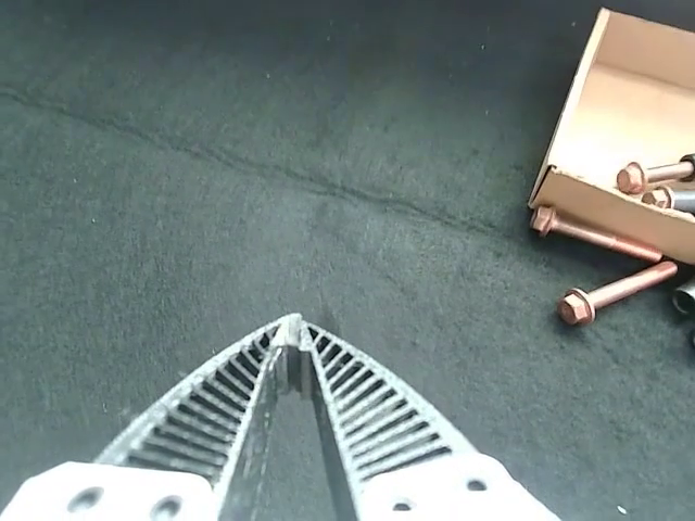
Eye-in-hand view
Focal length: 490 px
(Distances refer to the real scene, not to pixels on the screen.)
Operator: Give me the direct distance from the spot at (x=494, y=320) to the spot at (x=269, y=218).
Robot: The direct distance between the spot at (x=494, y=320) and the spot at (x=269, y=218) works out to 14.8 centimeters.
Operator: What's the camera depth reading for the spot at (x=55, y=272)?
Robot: Relative to the camera, the spot at (x=55, y=272) sits at a depth of 29.4 centimeters.
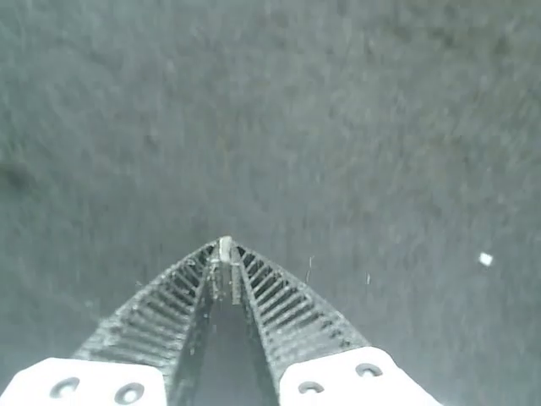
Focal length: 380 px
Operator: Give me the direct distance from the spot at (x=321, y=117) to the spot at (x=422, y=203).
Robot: The direct distance between the spot at (x=321, y=117) and the spot at (x=422, y=203) works out to 5.0 centimeters.
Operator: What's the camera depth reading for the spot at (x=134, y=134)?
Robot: Relative to the camera, the spot at (x=134, y=134) sits at a depth of 14.5 centimeters.
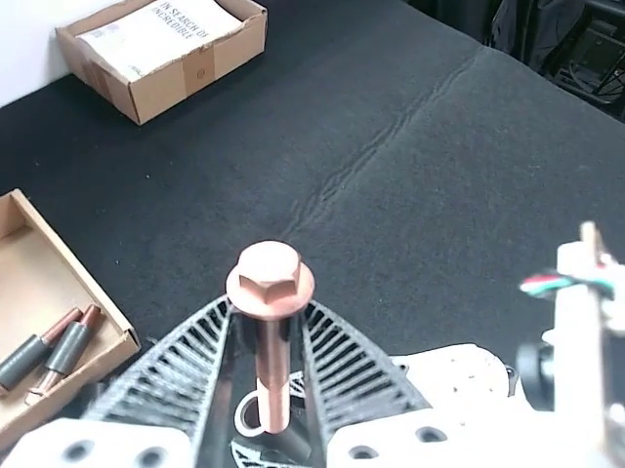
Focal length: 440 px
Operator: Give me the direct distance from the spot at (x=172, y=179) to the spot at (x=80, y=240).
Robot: The direct distance between the spot at (x=172, y=179) and the spot at (x=80, y=240) works out to 9.8 centimeters.
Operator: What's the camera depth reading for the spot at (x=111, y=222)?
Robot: Relative to the camera, the spot at (x=111, y=222) sits at a depth of 38.9 centimeters.
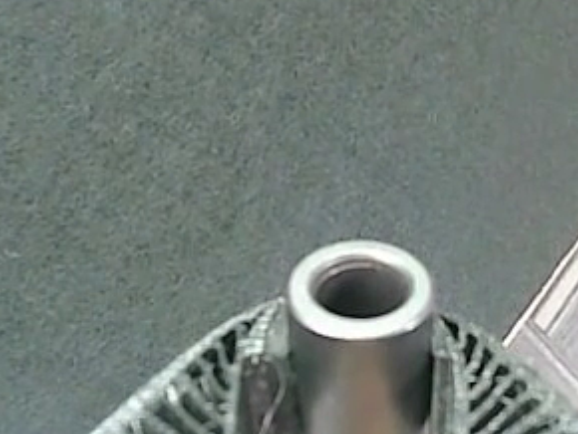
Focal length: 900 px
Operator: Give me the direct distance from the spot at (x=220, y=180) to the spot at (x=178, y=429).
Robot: The direct distance between the spot at (x=220, y=180) and the spot at (x=178, y=429) works out to 20.3 centimeters.
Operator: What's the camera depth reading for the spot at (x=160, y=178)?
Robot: Relative to the camera, the spot at (x=160, y=178) sits at a depth of 29.5 centimeters.
